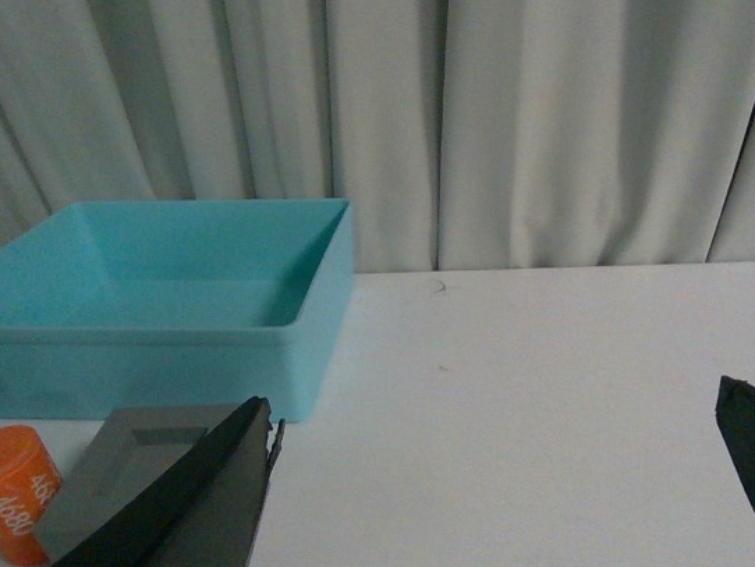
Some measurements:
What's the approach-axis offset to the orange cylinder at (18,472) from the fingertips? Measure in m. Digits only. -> 0.145
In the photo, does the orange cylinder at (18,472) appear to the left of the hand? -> Yes
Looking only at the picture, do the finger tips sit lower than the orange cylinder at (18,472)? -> No
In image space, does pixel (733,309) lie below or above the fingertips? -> Above
